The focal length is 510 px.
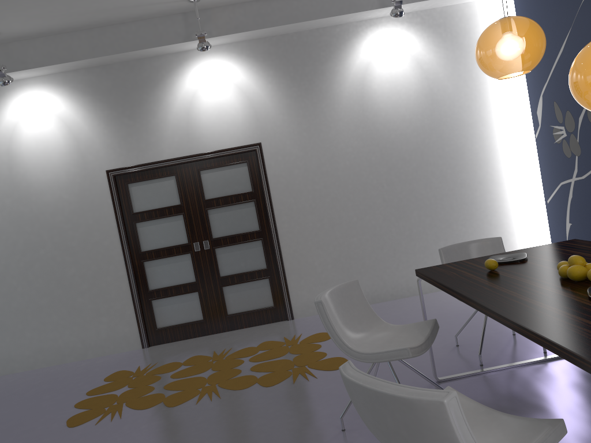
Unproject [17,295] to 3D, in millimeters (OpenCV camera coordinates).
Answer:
(-3121, 833, 5748)

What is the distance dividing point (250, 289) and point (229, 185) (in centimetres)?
122

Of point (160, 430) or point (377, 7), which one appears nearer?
point (160, 430)

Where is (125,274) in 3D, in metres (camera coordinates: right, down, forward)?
(-1.92, 0.60, 5.79)

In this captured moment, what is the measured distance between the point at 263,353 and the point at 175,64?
3277 mm

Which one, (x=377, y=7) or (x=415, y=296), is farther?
(x=415, y=296)

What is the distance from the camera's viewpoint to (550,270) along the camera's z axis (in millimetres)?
2739

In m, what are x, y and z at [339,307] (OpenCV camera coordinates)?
(0.27, 0.54, 3.20)

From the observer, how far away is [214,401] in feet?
12.7

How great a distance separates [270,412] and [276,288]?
247cm

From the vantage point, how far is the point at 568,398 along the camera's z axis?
2928mm

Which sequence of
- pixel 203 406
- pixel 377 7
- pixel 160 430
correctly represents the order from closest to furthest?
pixel 160 430 < pixel 203 406 < pixel 377 7

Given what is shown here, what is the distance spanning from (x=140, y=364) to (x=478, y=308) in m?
3.85

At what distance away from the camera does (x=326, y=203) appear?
585 cm

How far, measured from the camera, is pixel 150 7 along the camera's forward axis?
509cm

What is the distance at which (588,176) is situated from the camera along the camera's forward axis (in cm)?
480

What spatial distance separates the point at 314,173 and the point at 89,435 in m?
3.44

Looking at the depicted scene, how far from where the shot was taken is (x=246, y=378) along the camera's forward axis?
424 cm

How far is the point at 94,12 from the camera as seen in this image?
496cm

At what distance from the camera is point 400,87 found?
19.1ft

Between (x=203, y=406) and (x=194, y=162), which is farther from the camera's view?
(x=194, y=162)

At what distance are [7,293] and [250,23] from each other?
402 cm

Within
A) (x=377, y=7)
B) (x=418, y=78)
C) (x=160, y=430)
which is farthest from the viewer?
(x=418, y=78)
